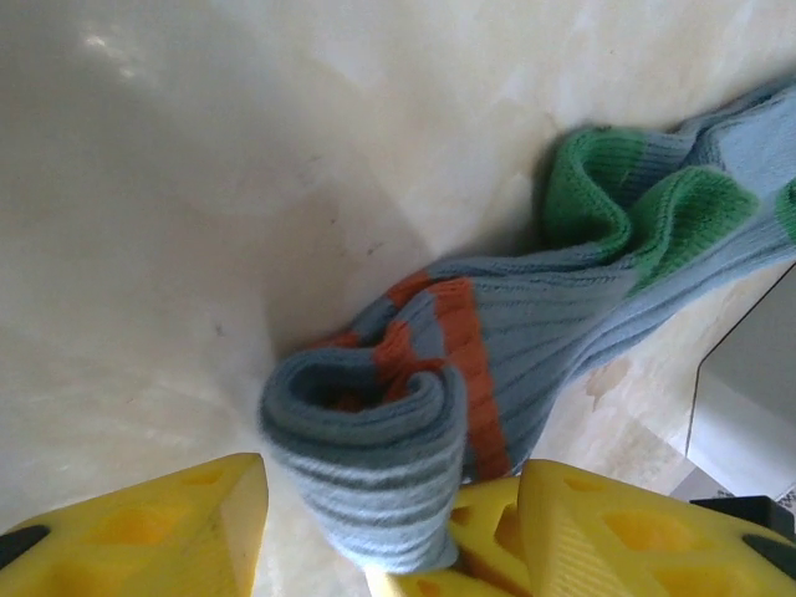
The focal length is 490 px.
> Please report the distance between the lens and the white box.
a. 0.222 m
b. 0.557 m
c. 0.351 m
c. 0.351 m
